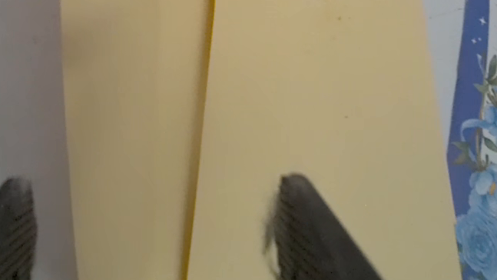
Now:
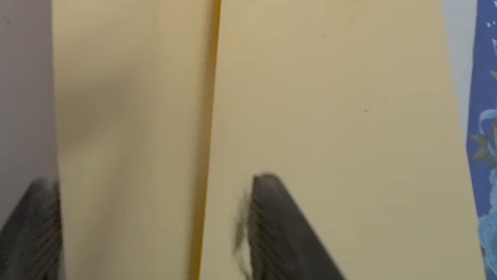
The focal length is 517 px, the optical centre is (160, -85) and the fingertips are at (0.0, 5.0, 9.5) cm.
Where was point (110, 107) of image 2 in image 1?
[109, 119]
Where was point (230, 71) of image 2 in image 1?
[222, 85]
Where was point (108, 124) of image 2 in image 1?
[107, 133]
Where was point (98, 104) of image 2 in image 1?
[98, 115]
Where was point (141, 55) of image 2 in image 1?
[140, 73]
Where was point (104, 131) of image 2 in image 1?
[102, 139]
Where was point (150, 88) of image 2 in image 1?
[147, 104]
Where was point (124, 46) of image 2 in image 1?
[126, 64]
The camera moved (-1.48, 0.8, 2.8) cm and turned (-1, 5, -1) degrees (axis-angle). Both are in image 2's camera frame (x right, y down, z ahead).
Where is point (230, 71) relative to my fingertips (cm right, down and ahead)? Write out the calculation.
In image 1: (222, 85)
Lens distortion: small
Corrected for the turn = (222, 85) rotated by (1, -5, 1) degrees = (174, 75)
Shift in x = 174 - 230 = -56 px
Pixels from centre = 174 - 160 = 14 px
Depth = (focal length * move right - pixels from centre * move ahead) / shift = (517 * (-1.48) - 14 * 2.8) / (-56) = (-765.16 - 39.2) / (-56) = -804.36 / (-56) = 14.4 cm
Right of the camera ~ 1.9 cm
Down from the camera ~ 4.1 cm
From the fingertips = (right, down, depth) - fingertips = (1.9, 4.1, 14.4) - (0.0, 5.0, 9.5) = (1.9, -0.9, 4.9) cm
Is that point where the fingertips would close? no
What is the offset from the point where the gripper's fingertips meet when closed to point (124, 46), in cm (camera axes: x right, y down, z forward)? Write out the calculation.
In image 1: (126, 64)
Lens distortion: small
Corrected for the turn = (126, 64) rotated by (1, -5, 1) degrees = (78, 55)
Shift in x = 78 - 124 = -46 px
Pixels from centre = 78 - 160 = -82 px
Depth = (focal length * move right - pixels from centre * move ahead) / shift = (517 * (-1.48) - (-82) * 2.8) / (-46) = (-765.16 - (-229.6)) / (-46) = -535.56 / (-46) = 11.6 cm
Right of the camera = (x - centre x) * depth / focal length = (124 - 160) * 11.6 / 517 = -0.8 cm
Down from the camera = (y - centre y) * depth / focal length = (46 - (-85)) * 11.6 / 517 = 2.9 cm
From the fingertips = (right, down, depth) - fingertips = (-0.8, 2.9, 11.6) - (0.0, 5.0, 9.5) = (-0.8, -2.1, 2.1) cm
Is that point where the fingertips would close? no
